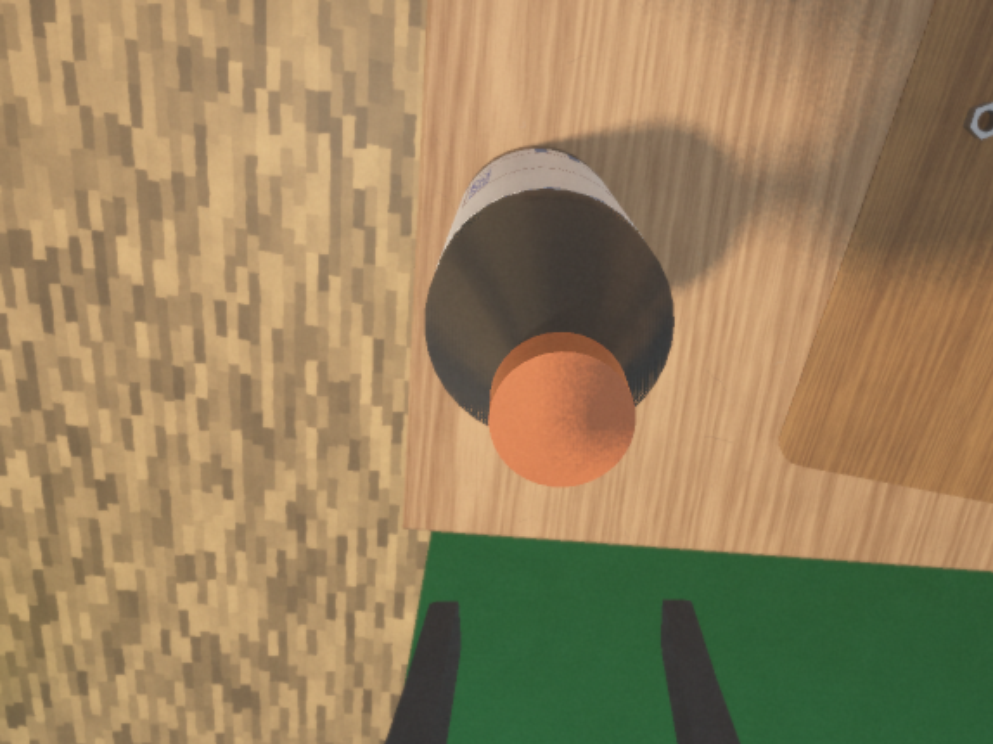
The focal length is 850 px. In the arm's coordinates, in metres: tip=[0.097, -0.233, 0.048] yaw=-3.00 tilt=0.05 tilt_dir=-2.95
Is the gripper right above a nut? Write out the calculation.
Nut: at (992, 125)
Where the gripper would land: (545, 431)
Error right in the picture ≈ 0.197 m
Error up in the picture ≈ 0.042 m
Picture right, in the arm's axes = (cos(yaw), sin(yaw)) = (cos(-3.00), sin(-3.00)) = (-0.990, -0.141)
Picture up, in the arm's axes = (-sin(yaw), cos(yaw)) = (0.141, -0.990)
Move = error right × picture right + error up × picture up = 0.197 × (-0.990, -0.141) + 0.042 × (0.141, -0.990) = (-0.189, -0.069) m
Goal = tip + move = (0.097, -0.233) + (-0.189, -0.069) = (-0.092, -0.302) m
Length of the move = √((-0.189)² + (-0.069)²) = 0.201 m
Lined up (within 0.02 m)? 0.201 ≥ 0.02, so no
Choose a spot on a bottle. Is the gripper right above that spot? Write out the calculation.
Bottle: at (538, 286)
Where the gripper would land: (545, 431)
Error right in the picture ≈ 0.001 m
Error up in the picture ≈ 0.021 m
Picture right, in the arm's axes = (cos(yaw), sin(yaw)) = (cos(-3.00), sin(-3.00)) = (-0.990, -0.141)
Picture up, in the arm's axes = (-sin(yaw), cos(yaw)) = (0.141, -0.990)
Move = error right × picture right + error up × picture up = 0.001 × (-0.990, -0.141) + 0.021 × (0.141, -0.990) = (0.002, -0.021) m
Goal = tip + move = (0.097, -0.233) + (0.002, -0.021) = (0.099, -0.254) m
Length of the move = √(0.002² + (-0.021)²) = 0.021 m
Lined up (within 0.02 m)? 0.021 ≥ 0.02, so no
